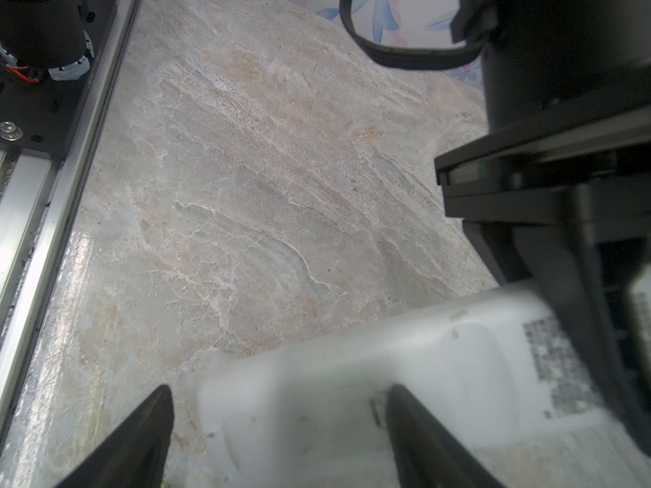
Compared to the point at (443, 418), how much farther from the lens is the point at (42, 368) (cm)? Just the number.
5.0
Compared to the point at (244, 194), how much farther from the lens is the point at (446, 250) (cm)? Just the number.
12.2
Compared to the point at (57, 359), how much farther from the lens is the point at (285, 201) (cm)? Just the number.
13.4
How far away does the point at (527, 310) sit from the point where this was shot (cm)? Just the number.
10.0
